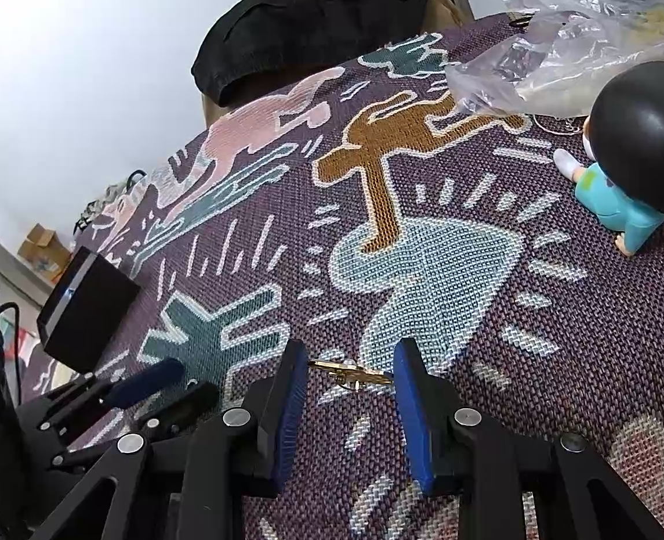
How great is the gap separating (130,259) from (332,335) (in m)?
0.332

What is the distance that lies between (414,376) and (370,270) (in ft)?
0.377

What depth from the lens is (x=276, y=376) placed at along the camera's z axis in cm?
9.9

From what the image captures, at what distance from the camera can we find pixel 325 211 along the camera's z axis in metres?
0.259

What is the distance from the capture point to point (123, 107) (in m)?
1.495

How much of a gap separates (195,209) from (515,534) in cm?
39.9

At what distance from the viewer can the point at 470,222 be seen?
0.620 feet

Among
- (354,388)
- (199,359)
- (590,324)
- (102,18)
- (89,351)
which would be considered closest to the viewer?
(590,324)

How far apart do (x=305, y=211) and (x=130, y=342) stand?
0.663ft

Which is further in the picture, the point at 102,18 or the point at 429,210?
the point at 102,18

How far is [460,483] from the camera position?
0.062 meters

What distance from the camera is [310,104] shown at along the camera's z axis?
0.401 m

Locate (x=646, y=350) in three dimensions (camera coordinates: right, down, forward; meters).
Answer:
(0.129, 0.035, 0.102)

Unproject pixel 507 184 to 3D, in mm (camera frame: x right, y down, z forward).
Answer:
(105, -51, 192)

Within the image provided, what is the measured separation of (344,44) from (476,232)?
47.7 centimetres

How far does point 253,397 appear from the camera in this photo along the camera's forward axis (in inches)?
3.62

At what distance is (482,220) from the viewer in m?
0.186

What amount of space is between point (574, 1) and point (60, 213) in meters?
2.702

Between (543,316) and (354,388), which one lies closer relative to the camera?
(543,316)

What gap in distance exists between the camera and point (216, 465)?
0.207ft

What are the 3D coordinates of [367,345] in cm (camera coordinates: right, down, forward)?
(1.8, 3.8, 17.7)

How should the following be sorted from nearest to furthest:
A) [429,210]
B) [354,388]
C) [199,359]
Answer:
[354,388] → [429,210] → [199,359]

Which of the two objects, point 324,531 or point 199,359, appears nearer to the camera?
point 324,531
